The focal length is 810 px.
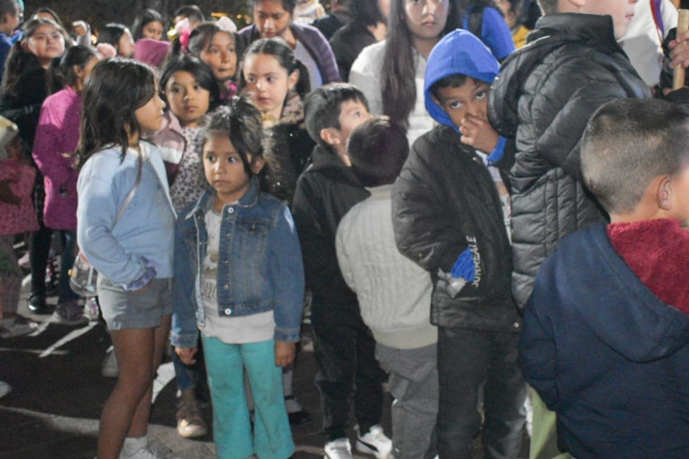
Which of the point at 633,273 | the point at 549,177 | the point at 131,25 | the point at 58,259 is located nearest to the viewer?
the point at 633,273

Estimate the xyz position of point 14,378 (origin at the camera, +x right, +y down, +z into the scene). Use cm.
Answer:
(-189, 86, 489)

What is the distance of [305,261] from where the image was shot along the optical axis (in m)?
3.66

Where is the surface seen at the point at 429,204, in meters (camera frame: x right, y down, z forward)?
(0.30, -0.09, 2.82)

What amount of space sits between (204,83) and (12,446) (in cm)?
199

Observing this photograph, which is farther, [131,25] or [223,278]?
[131,25]

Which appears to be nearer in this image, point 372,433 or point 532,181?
point 532,181

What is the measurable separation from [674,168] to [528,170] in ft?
1.77

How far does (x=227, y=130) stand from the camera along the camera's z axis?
10.1 feet

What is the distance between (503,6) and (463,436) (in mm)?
5108

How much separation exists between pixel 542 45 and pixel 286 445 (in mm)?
1803

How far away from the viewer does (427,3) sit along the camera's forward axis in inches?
151

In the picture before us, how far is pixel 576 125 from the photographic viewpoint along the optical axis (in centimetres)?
205

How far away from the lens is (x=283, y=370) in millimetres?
3625

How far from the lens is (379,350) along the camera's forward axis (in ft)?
10.4

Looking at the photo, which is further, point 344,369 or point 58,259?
point 58,259

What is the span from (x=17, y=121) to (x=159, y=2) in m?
16.1

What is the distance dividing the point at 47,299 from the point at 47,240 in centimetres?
62

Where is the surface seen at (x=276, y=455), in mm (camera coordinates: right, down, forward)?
(-255, 857, 3149)

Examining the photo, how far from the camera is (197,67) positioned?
4245 millimetres

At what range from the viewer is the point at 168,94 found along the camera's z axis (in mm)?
4248

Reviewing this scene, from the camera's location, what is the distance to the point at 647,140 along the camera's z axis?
1.80m

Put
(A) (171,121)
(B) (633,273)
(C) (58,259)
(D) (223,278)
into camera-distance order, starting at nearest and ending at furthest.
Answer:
(B) (633,273) → (D) (223,278) → (A) (171,121) → (C) (58,259)
